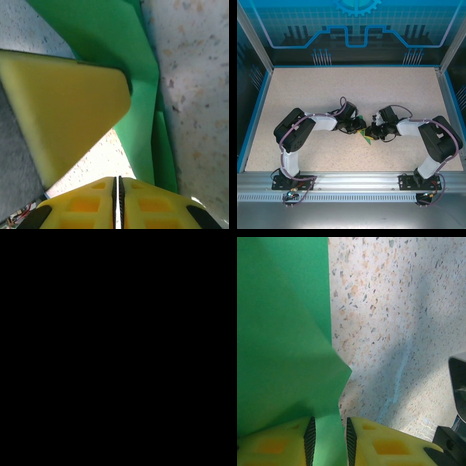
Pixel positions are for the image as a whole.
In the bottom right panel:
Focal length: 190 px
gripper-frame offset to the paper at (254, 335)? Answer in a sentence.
I'd say 0.9 inches left, 2.0 inches up and 0.5 inches back.
